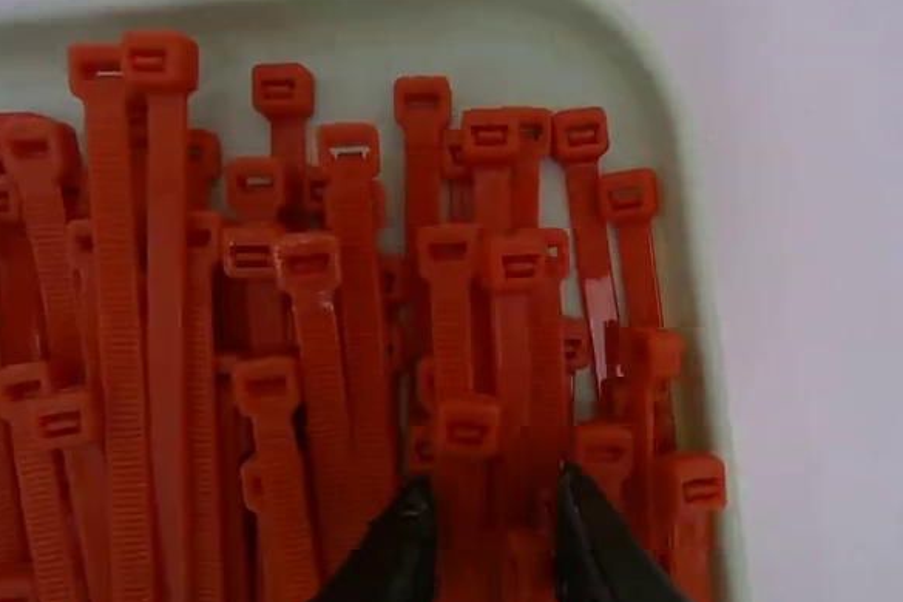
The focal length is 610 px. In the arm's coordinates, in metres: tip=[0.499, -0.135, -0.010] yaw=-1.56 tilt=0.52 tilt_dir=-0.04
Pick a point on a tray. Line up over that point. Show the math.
Tray: pixel (670, 139)
Going straight down, the gripper lands at: (499, 502)
Offset right in the picture ≈ 0.030 m
Offset up in the picture ≈ 0.059 m
Picture right, in the arm's axes = (cos(yaw), sin(yaw)) = (cos(-1.56), sin(-1.56)) = (0.011, -1.000)
Picture up, in the arm's axes = (-sin(yaw), cos(yaw)) = (1.000, 0.011)
Move = offset right × picture right + offset up × picture up = 0.030 × (0.011, -1.000) + 0.059 × (1.000, 0.011) = (0.059, -0.029) m
New position = tip + move = (0.499, -0.135) + (0.059, -0.029) = (0.558, -0.164) m
Length of the move = √(0.059² + (-0.029)²) = 0.066 m
Lined up before the move (within 0.02 m)? 0.066 ≥ 0.02, so no
